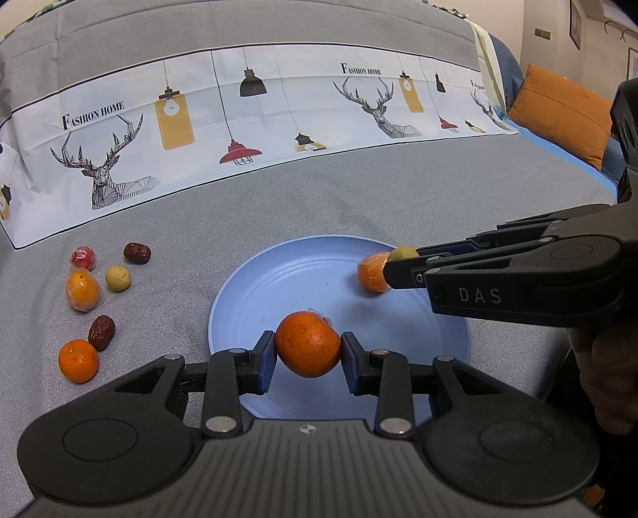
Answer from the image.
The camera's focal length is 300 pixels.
Prompt: camera to the plate seen at 278,274 distance pls
Measure in cm. Roughly is fine. Write numbers in words.
Response: Twenty-seven centimetres

Prompt: Find how much deeper the surface at 328,147 is than the surface at 73,366 in this image. Measure in cm. Roughly is fine. Write numbers in words.
Response: Thirty-eight centimetres

Prompt: In the actual world, the orange seen at 308,344 is how far from the cloth seen at 359,207, in cm? Roughly is fine. Write numbers in words.
Response: Twenty-eight centimetres

